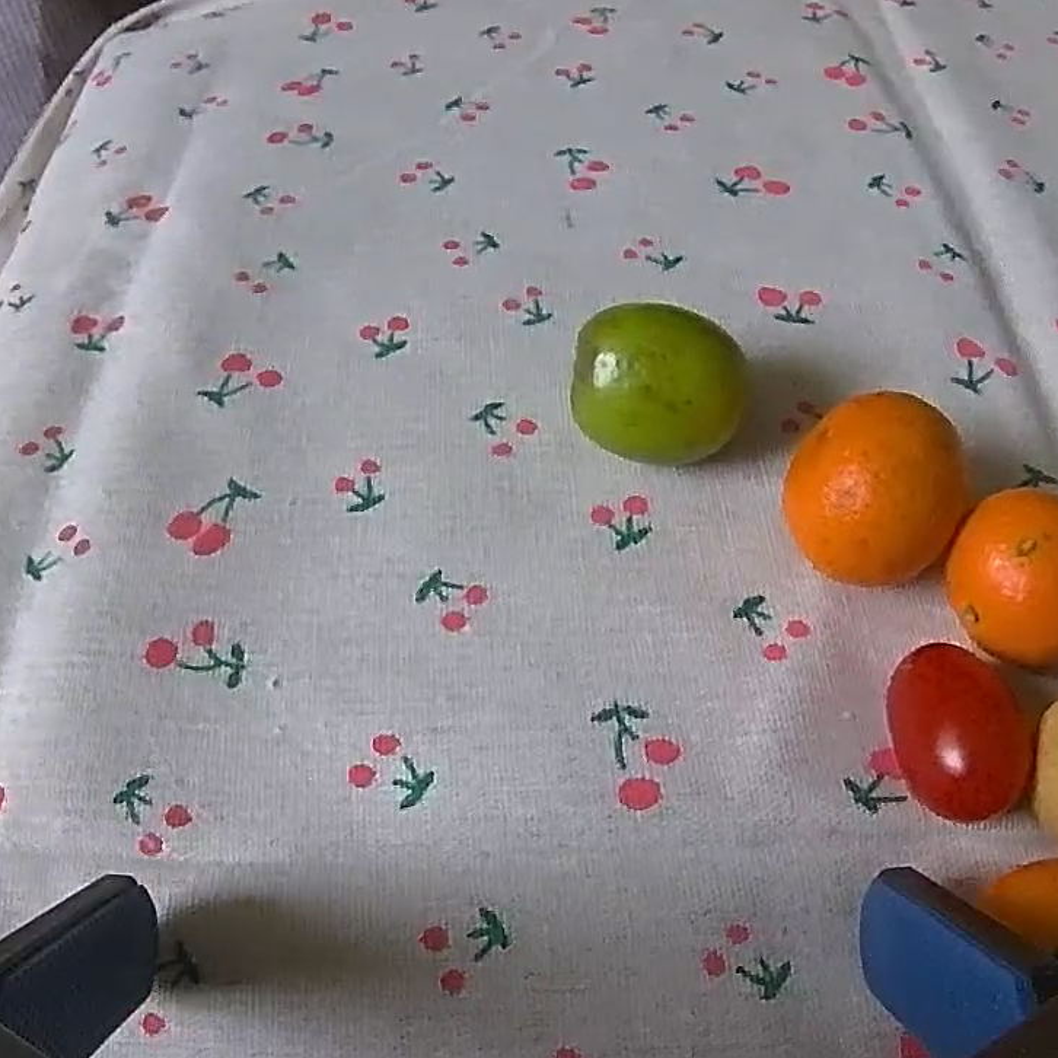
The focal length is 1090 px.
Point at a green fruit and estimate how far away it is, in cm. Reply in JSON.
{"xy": [659, 373], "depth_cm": 17.8}
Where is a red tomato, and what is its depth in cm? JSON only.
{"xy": [959, 729], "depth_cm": 14.9}
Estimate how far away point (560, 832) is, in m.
0.16
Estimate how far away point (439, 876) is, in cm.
15.6
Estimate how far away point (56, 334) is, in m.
0.22
